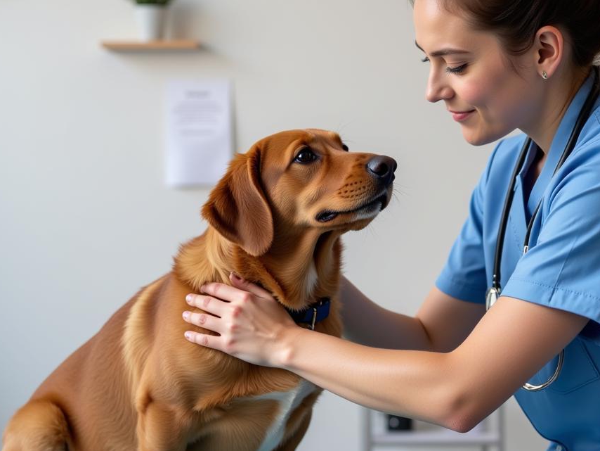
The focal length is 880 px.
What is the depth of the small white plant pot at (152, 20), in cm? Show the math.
Edges: (150, 4), (150, 41)
Real span ≈ 12.8 cm
Span in the image = 41 − 4 = 37 px
Distance from the camera = focal length × real span ÷ span in the image = 880 × 12.8 ÷ 37 = 304.4 cm
